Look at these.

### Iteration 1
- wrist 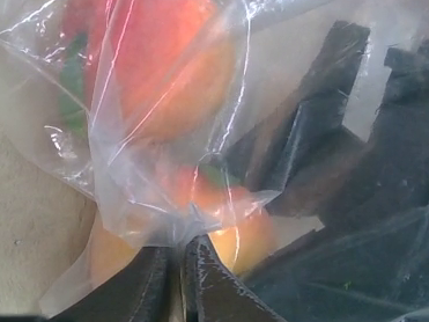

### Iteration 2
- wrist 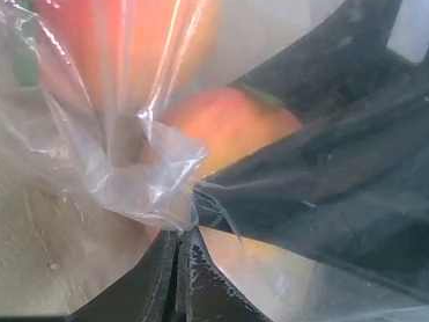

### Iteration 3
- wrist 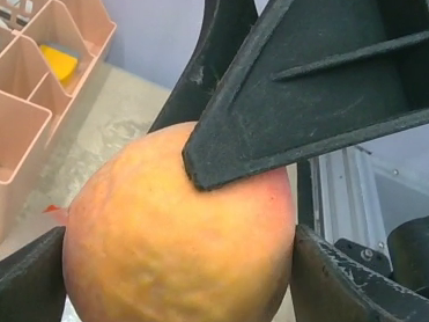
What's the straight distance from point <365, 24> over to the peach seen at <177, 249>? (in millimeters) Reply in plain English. The Euclidean distance from point <365, 24> to the peach seen at <177, 249> measures 87 mm.
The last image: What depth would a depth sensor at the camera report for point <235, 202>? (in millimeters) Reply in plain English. The depth of point <235, 202> is 117 mm.
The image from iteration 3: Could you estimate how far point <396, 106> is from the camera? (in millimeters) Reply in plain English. The camera depth at point <396, 106> is 136 mm.
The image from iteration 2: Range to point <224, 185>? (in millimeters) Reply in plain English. The range from the camera to point <224, 185> is 135 mm.
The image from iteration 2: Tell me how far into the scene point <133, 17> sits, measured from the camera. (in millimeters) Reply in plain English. Judging by eye, point <133, 17> is 158 mm from the camera.
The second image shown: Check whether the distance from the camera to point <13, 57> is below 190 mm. yes
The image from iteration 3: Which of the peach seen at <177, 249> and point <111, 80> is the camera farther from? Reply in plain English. Of the two, the peach seen at <177, 249> and point <111, 80>, the farther is point <111, 80>.
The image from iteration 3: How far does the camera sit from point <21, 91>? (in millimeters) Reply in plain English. Looking through the camera, point <21, 91> is about 438 mm away.
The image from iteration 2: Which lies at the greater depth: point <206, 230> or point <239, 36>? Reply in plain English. Out of point <206, 230> and point <239, 36>, the one further from the camera is point <239, 36>.
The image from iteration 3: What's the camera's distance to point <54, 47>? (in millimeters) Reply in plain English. The z-distance from the camera to point <54, 47> is 478 mm.
